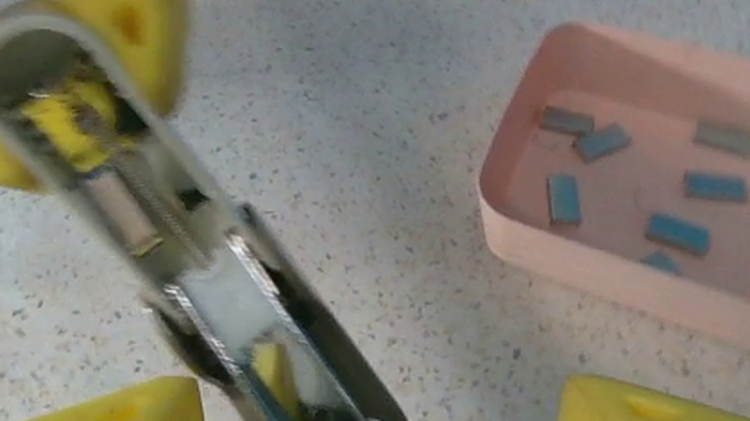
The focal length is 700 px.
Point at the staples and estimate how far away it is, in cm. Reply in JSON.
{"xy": [690, 233], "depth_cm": 31.2}
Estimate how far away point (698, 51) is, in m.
0.332
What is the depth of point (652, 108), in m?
0.365
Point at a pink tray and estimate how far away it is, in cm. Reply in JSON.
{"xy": [634, 283], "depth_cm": 27.6}
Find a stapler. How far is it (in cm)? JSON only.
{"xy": [222, 287], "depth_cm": 13.2}
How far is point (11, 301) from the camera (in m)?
0.320
